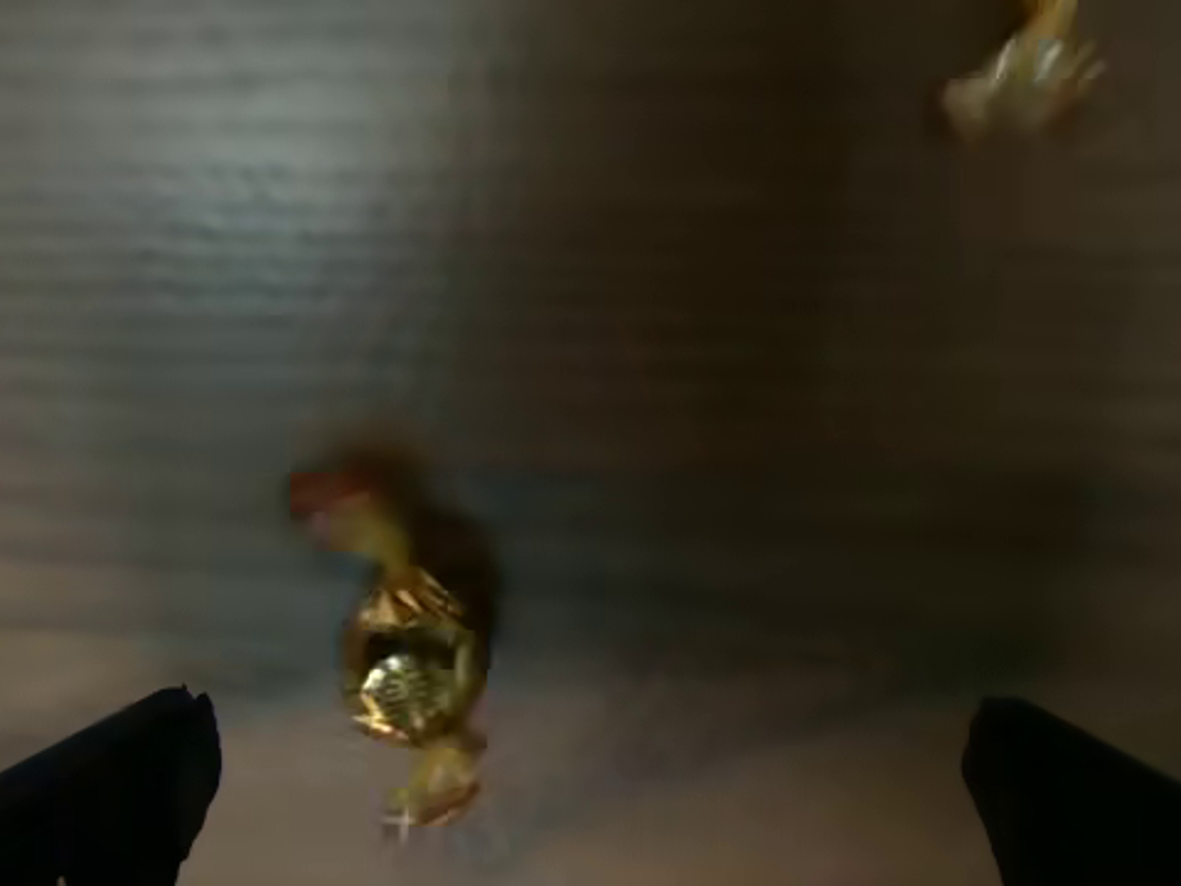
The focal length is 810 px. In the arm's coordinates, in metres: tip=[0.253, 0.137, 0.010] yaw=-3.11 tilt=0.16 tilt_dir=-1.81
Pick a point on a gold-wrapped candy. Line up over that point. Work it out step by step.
Gold-wrapped candy: at (1017, 94)
Spot straight below the gripper: (598, 601)
Offset right in the image ≈ 0.051 m
Offset up in the image ≈ 0.071 m
Image right, in the arm's axes = (cos(yaw), sin(yaw)) = (cos(-3.11), sin(-3.11)) = (-1.000, -0.032)
Image up, in the arm's axes = (-sin(yaw), cos(yaw)) = (0.032, -1.000)
Move = offset right · image right + offset up · image up = 0.051 · (-1.000, -0.032) + 0.071 · (0.032, -1.000) = (-0.049, -0.073) m
Goal = tip + move = (0.253, 0.137) + (-0.049, -0.073) = (0.204, 0.064) m
Distance to move = √((-0.049)² + (-0.073)²) = 0.088 m
Lined up to begin with (within 0.02 m)? 0.088 ≥ 0.02, so no
